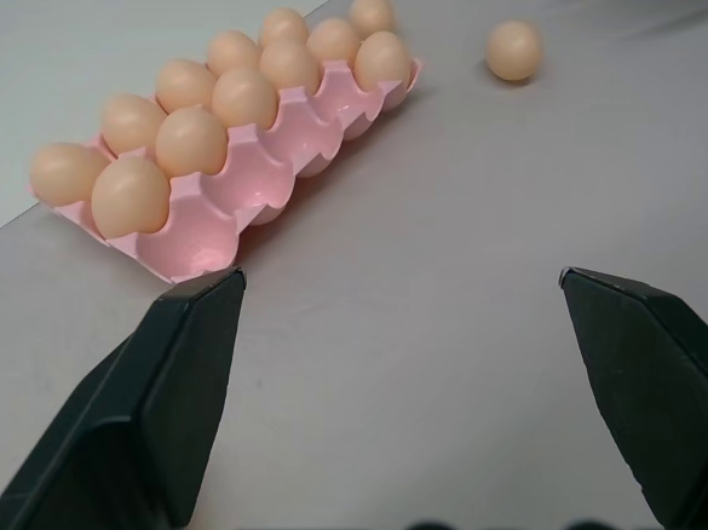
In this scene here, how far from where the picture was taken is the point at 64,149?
0.27 m

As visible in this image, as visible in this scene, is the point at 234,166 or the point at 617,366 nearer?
the point at 617,366

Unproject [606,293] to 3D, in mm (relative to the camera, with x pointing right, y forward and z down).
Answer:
(46, 86, 5)

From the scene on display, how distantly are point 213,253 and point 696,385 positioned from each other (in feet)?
0.75

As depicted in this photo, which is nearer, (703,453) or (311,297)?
(703,453)

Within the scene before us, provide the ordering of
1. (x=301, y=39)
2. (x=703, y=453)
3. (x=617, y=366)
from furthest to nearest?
(x=301, y=39) > (x=617, y=366) > (x=703, y=453)

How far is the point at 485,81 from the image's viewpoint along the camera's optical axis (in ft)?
1.17

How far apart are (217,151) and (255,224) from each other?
0.05 metres

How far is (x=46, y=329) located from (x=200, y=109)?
14.8 centimetres

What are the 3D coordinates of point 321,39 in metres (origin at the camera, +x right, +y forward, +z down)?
(-0.023, 0.338, -0.162)

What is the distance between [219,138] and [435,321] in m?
0.16

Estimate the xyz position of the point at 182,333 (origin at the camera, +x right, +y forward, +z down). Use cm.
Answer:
(-2.5, 7.0, 1.0)

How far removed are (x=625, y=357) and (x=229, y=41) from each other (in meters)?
0.34

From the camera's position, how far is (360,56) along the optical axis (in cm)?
32.6

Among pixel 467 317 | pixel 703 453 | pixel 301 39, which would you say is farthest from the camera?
pixel 301 39

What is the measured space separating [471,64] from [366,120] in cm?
12.8

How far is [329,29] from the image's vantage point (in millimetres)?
338

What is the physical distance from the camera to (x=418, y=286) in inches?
9.63

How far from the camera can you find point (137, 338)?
0.07 m

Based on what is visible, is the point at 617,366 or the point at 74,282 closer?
the point at 617,366

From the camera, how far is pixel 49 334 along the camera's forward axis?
24.4cm

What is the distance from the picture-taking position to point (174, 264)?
0.25m

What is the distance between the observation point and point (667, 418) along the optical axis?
0.07 m
